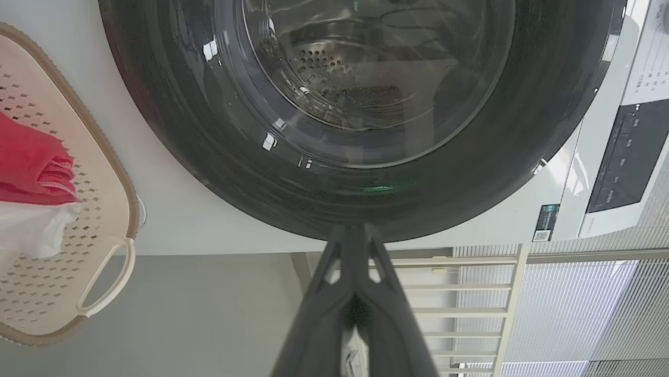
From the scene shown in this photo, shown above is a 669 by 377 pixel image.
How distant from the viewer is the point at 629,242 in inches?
48.66

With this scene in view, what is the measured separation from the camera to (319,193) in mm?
438

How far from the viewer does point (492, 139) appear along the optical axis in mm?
384

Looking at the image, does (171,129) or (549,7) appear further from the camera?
(171,129)

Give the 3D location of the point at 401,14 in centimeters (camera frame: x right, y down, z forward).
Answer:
(6.8, -17.5, 36.2)

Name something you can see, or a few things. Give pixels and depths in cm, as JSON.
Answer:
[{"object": "dark control panel", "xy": [633, 152], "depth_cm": 41.6}]

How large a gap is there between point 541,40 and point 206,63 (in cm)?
32.4

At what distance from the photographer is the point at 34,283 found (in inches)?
16.70

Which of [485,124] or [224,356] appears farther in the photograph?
[224,356]

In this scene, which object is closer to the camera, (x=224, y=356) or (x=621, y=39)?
(x=621, y=39)

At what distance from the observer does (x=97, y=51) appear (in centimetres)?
39.0

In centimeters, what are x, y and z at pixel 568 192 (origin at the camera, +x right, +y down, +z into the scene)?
(29.4, 0.6, 44.7)

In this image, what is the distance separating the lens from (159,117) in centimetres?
38.5

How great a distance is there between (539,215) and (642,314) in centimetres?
141.7

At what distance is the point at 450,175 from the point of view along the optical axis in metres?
0.409

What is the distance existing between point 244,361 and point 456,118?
1.034 m

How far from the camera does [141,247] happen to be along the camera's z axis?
55.9cm

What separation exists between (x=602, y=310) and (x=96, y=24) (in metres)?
1.793
